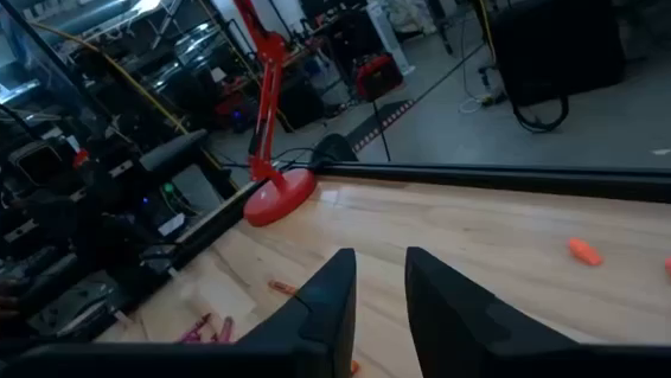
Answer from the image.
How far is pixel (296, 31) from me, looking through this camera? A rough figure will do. Approximately 180 in
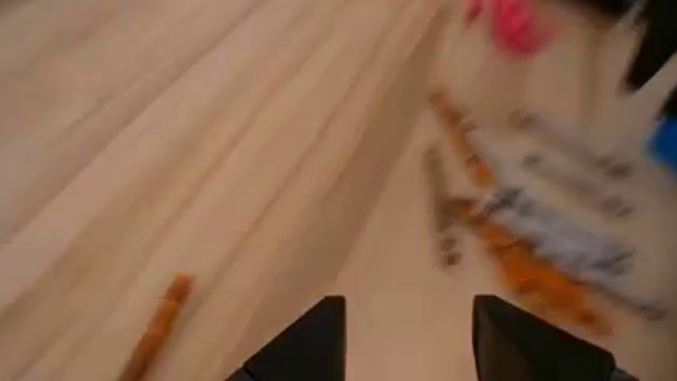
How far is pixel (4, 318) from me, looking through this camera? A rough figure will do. Approximately 9 in
